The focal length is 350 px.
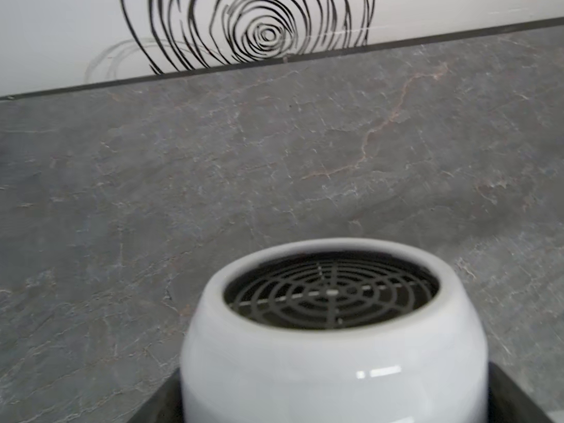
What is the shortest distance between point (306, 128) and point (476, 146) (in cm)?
20.8

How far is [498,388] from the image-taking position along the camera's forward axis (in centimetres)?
7.7

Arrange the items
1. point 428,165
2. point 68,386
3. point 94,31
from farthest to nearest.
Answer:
point 94,31
point 428,165
point 68,386

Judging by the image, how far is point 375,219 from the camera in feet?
1.181

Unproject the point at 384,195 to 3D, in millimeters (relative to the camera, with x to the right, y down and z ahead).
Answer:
(115, -17, 369)

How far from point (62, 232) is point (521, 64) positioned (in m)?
0.592

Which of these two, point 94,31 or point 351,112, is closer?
point 351,112

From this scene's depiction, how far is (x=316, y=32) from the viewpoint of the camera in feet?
1.559

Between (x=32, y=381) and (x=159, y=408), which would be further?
(x=32, y=381)

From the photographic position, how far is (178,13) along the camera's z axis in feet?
1.436

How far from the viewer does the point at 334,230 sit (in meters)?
0.360

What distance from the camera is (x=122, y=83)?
1.657 feet

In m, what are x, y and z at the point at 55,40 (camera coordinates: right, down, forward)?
(-0.269, -0.197, 0.455)

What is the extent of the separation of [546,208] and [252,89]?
1.229ft

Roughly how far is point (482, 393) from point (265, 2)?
46.7cm

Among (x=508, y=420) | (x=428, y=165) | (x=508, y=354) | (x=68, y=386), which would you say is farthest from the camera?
(x=428, y=165)

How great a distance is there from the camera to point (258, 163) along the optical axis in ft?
1.329

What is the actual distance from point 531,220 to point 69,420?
460 mm

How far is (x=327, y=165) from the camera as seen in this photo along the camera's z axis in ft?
1.293

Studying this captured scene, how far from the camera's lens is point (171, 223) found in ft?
1.269

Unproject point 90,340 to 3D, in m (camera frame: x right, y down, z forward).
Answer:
(-0.165, 0.105, 0.348)

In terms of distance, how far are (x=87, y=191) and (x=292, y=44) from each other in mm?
311

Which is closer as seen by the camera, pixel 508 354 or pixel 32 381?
pixel 508 354
